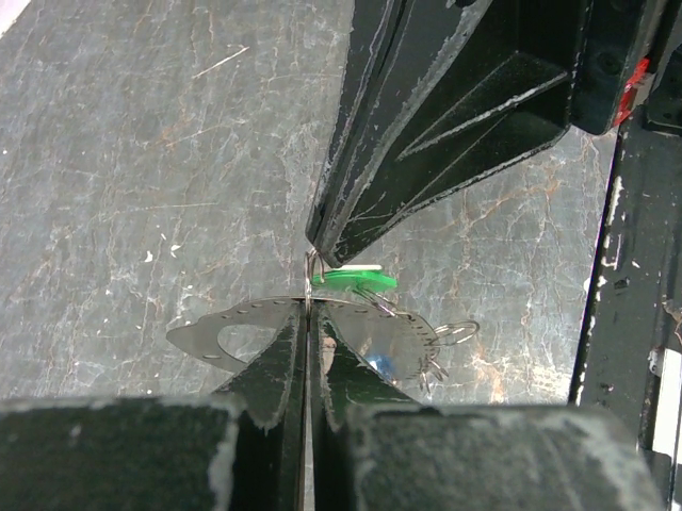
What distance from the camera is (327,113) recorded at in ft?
1.45

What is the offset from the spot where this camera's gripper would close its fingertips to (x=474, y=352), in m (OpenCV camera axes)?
(0.107, 0.052, 0.191)

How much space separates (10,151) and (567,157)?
21.71 inches

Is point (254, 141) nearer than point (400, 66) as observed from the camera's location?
No

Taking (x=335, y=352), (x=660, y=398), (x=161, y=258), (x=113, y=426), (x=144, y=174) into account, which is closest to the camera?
(x=113, y=426)

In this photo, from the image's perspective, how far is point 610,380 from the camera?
323mm

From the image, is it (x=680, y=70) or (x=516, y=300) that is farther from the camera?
(x=680, y=70)

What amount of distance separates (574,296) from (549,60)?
0.27 metres

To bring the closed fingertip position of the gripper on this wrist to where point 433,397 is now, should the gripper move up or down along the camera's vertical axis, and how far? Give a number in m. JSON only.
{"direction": "down", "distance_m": 0.082}

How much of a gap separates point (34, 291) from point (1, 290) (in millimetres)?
35

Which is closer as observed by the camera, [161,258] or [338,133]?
[338,133]

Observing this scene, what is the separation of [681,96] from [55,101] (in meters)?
0.61

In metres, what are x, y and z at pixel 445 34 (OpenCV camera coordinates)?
(0.021, -0.045, 0.095)

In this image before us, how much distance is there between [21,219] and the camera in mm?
433

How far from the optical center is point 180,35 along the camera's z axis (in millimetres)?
513

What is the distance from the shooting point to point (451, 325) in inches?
13.70

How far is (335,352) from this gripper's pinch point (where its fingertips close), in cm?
4.6

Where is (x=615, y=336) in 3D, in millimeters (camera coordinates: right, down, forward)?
(193, 58, 334)

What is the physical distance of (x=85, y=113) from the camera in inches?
18.95

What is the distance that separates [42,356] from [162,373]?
0.11 m

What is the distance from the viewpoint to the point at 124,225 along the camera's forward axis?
418 millimetres

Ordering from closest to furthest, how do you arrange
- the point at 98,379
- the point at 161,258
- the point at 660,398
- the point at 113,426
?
1. the point at 113,426
2. the point at 660,398
3. the point at 98,379
4. the point at 161,258

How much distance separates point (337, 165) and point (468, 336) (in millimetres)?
254

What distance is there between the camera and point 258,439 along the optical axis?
4.2cm

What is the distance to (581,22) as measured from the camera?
0.11 meters

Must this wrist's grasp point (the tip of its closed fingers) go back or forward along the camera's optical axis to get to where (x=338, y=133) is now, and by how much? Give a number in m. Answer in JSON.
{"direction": "back", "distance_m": 0.027}

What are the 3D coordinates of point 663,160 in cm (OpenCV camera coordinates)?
(26.0, -7.7, 38.5)
